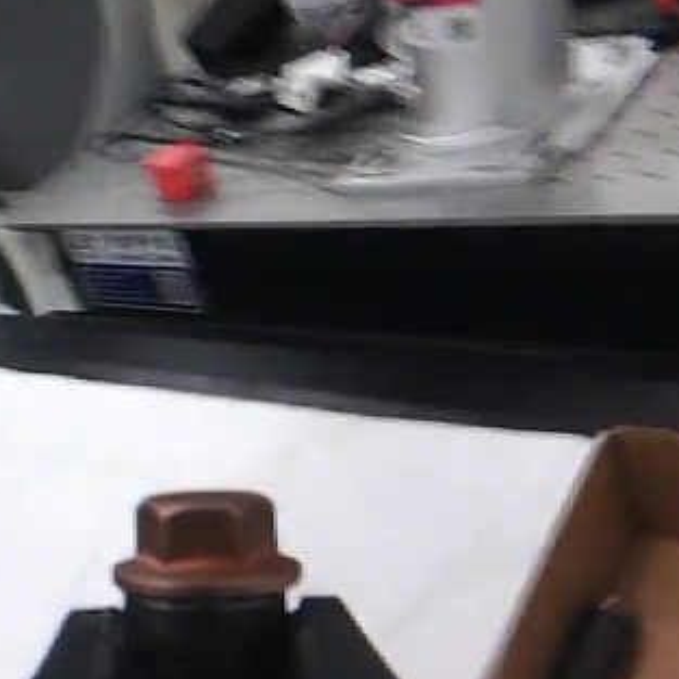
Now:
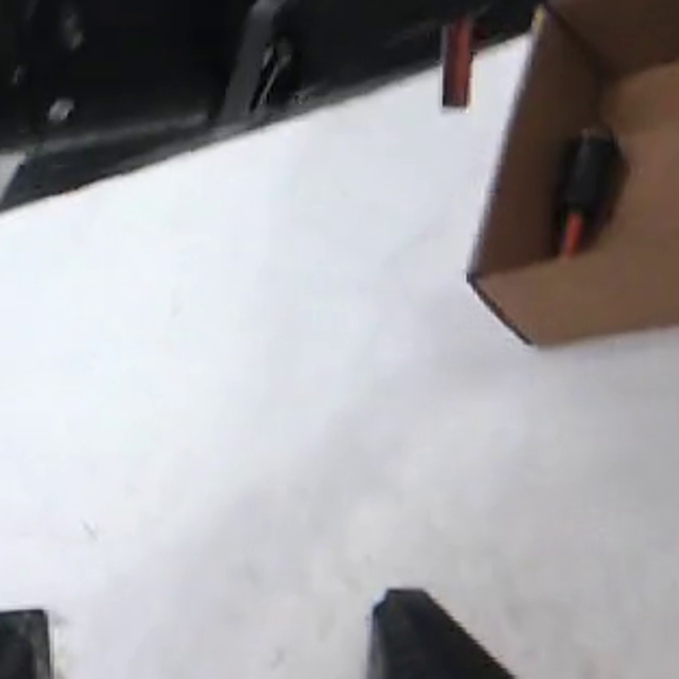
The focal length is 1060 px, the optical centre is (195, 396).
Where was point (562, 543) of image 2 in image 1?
out of view
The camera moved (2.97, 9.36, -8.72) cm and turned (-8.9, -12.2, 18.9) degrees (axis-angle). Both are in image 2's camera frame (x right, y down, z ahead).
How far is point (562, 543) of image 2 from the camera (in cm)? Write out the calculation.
Same point in image 1: out of view, so can't triangulate
Depth: about 35.9 cm
